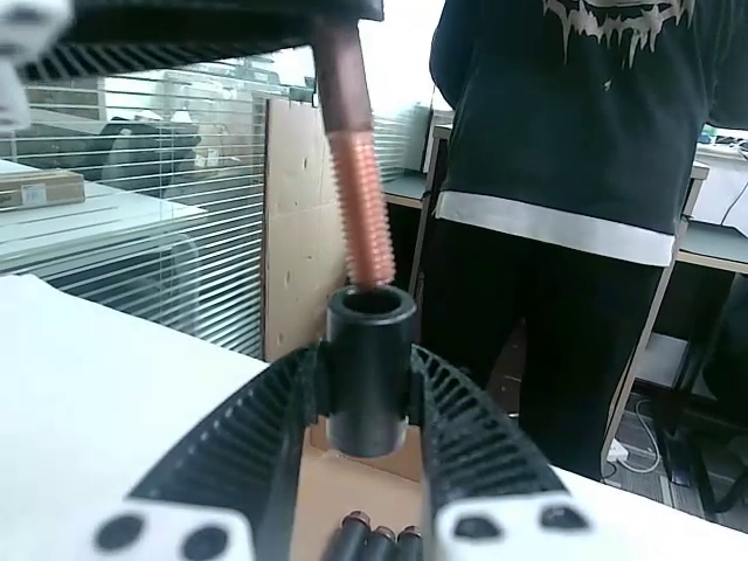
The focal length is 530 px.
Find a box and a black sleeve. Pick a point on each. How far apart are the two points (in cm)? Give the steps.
Box: at (44, 187), depth ≈ 80.7 cm
Black sleeve: at (450, 46), depth ≈ 88.5 cm
Offset across the image ≈ 67.7 cm
Depth offset = 88.5 − 80.7 = 7.8 cm
Total distance = √(offset across the image² + depth offset²) = √(67.7² + 7.8²) = 68.1 cm
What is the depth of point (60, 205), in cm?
83.3
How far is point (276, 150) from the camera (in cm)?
116.7
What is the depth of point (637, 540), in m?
0.406
